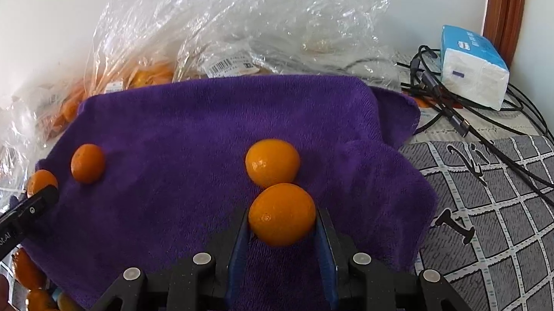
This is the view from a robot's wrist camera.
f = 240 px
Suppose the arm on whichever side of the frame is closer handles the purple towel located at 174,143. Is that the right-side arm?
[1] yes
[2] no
[2] no
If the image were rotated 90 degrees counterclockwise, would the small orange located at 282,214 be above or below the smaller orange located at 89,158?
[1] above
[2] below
[1] above
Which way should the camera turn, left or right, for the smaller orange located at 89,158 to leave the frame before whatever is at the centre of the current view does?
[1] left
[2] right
[2] right
